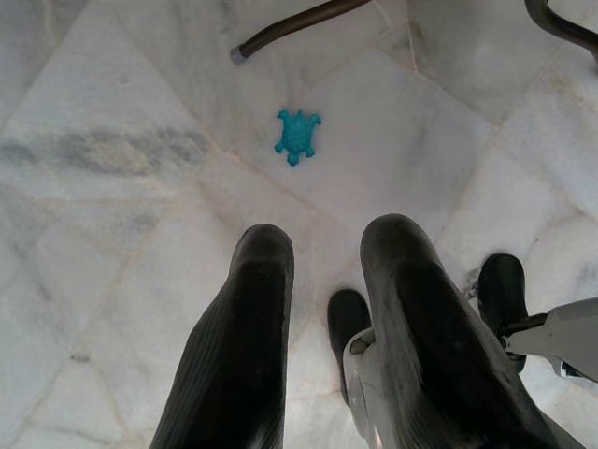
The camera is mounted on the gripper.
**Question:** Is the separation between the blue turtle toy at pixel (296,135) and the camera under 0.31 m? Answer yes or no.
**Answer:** No

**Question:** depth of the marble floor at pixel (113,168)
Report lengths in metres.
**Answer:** I'd estimate 0.647 m.

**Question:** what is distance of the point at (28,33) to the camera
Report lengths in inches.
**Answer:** Depth: 26.2 in.

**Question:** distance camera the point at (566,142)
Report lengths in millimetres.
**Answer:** The point at (566,142) sits about 634 mm away.

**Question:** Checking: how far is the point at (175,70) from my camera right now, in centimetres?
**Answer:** Around 64.7 cm.

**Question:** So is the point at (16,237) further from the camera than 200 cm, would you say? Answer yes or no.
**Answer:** No

